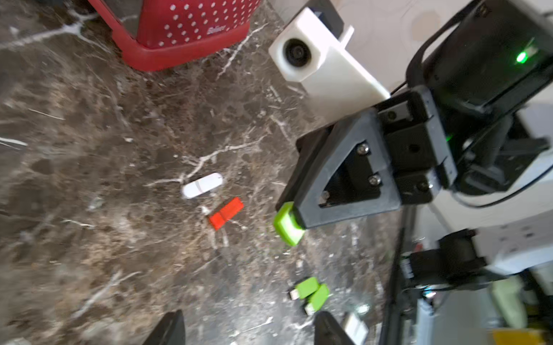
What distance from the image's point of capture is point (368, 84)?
0.606 feet

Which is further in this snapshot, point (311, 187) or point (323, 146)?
point (323, 146)

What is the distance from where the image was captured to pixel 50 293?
0.577ft

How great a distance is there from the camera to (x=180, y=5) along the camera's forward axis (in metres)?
0.273

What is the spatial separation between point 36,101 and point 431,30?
732mm

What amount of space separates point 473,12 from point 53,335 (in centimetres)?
38.7

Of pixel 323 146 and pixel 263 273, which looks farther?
pixel 263 273

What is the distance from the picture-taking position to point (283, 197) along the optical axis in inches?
6.19

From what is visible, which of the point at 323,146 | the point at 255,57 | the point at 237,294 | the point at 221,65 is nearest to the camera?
the point at 323,146

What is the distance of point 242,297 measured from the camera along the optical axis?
28.5 centimetres

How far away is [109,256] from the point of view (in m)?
0.213

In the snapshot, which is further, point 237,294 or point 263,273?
point 263,273

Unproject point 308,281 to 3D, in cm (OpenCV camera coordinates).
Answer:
(4.5, 14.9, 35.1)

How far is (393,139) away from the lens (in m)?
0.175

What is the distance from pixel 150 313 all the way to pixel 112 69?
0.277 meters

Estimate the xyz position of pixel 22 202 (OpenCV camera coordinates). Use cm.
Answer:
(-22.5, 2.4, 18.7)

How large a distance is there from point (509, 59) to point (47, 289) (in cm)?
37.3

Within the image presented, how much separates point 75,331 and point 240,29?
462mm

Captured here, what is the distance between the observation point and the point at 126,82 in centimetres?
29.8

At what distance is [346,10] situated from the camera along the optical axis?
0.644 metres

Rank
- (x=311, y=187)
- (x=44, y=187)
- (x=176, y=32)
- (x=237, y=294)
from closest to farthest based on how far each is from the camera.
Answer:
(x=311, y=187) < (x=44, y=187) < (x=237, y=294) < (x=176, y=32)

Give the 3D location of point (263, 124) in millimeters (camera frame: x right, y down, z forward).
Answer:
(-26, -79, 440)

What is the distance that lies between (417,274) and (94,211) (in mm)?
558
